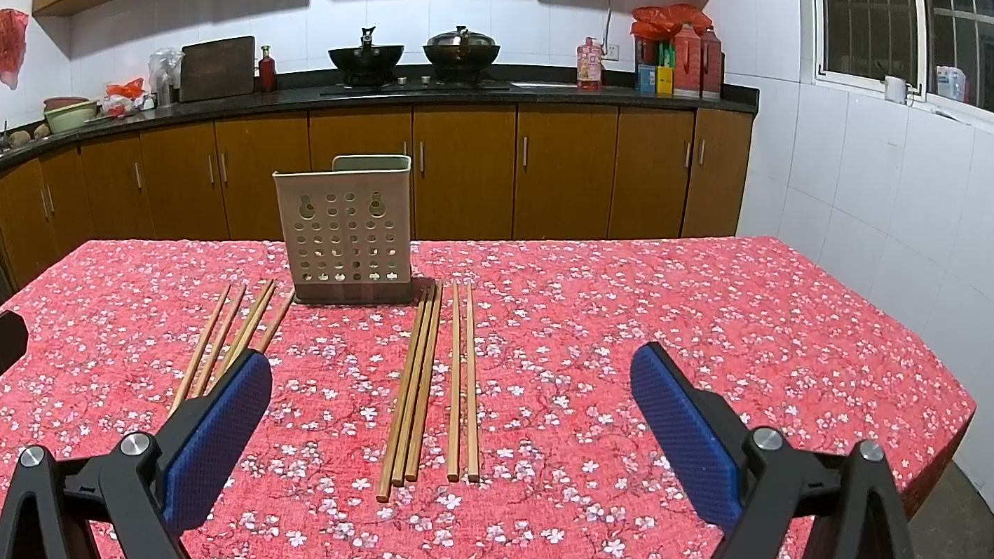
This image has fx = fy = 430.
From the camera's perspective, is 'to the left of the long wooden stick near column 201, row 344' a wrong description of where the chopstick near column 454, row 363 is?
yes
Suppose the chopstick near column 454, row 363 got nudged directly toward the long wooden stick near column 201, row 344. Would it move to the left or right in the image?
left
